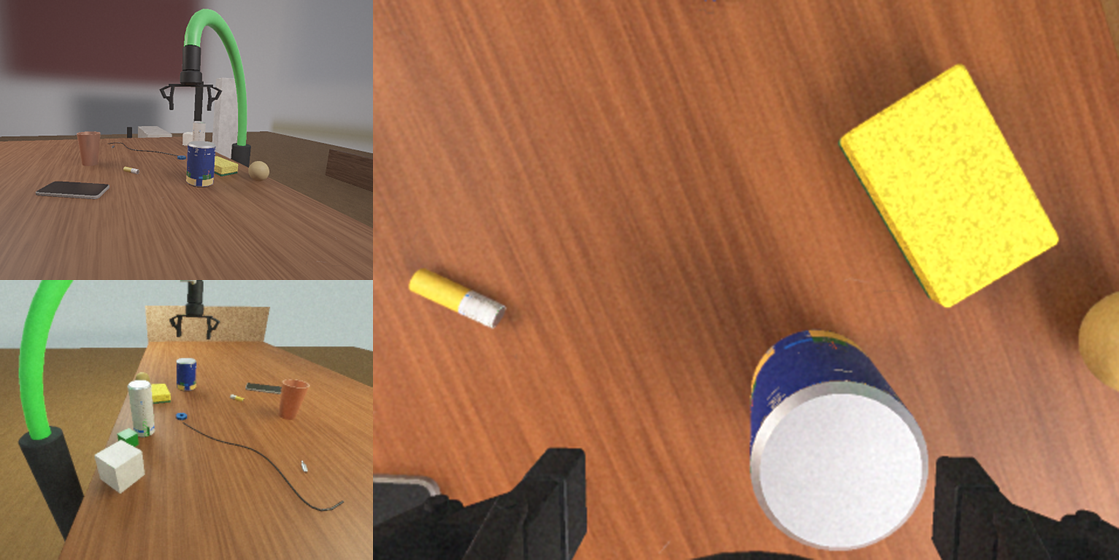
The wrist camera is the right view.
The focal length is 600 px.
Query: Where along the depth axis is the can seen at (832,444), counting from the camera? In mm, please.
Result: ~244 mm
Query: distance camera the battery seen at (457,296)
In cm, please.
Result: ~33.6 cm
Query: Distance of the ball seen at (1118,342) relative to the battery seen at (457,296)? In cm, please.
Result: ~35.0 cm
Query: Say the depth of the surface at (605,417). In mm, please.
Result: ~358 mm
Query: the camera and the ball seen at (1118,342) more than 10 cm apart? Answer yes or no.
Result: yes
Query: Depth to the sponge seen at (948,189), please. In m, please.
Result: ~0.309 m
